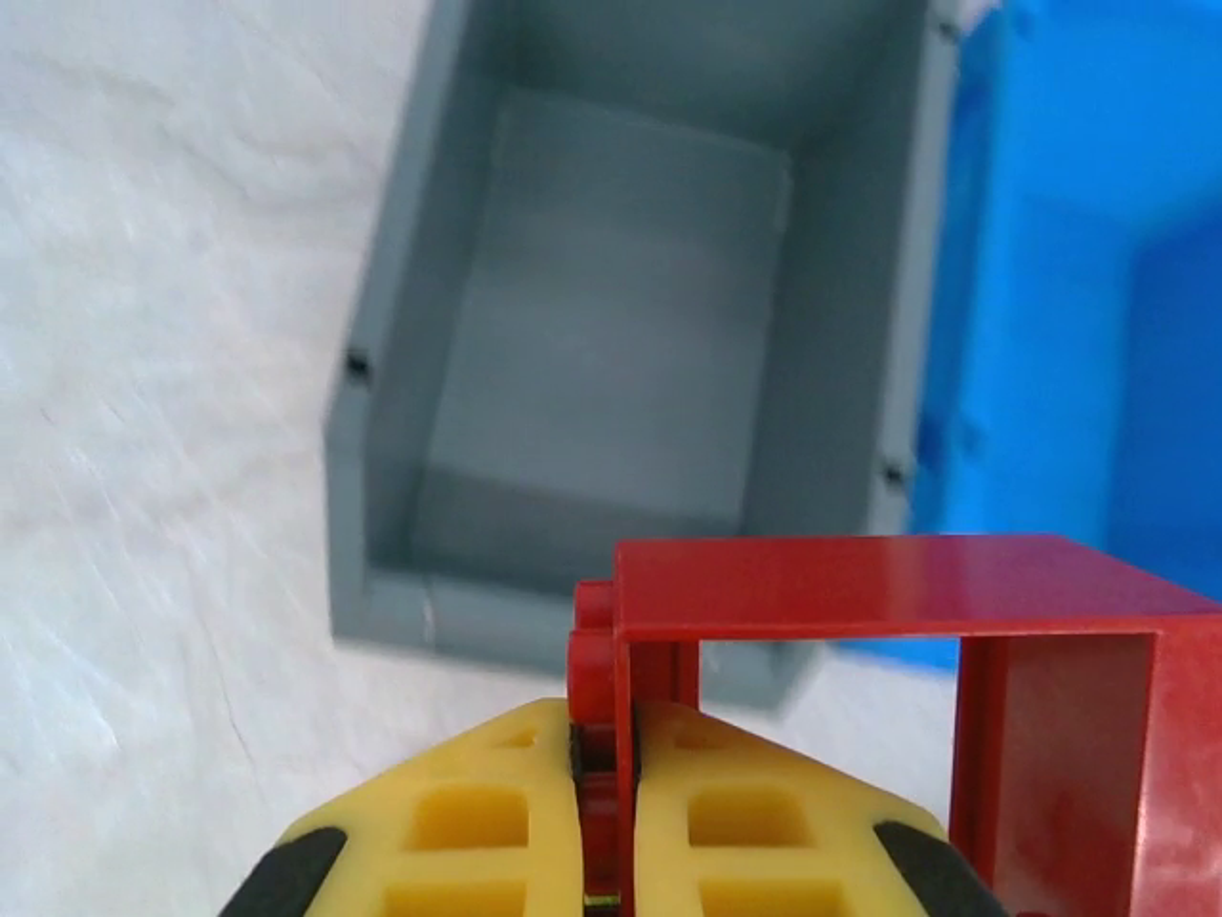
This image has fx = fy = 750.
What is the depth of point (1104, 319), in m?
0.340
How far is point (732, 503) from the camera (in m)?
0.307
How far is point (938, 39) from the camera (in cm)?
21.6
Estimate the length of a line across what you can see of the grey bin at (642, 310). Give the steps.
True span ~ 14.8 cm
Edge pixels: (363, 293), (923, 355)
Span in pixels = sqrt((923 - 363)**2 + (355 - 293)**2) = 563 px
